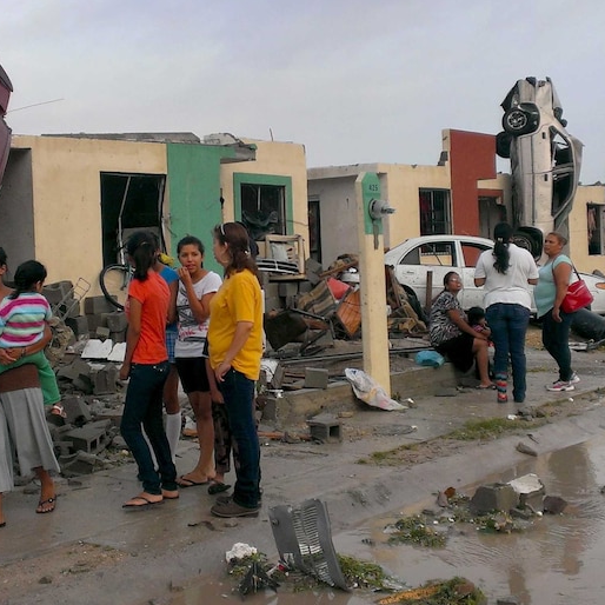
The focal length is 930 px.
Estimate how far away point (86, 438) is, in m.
7.000
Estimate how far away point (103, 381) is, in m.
9.273
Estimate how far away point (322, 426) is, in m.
7.750
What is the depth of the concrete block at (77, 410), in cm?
736.3
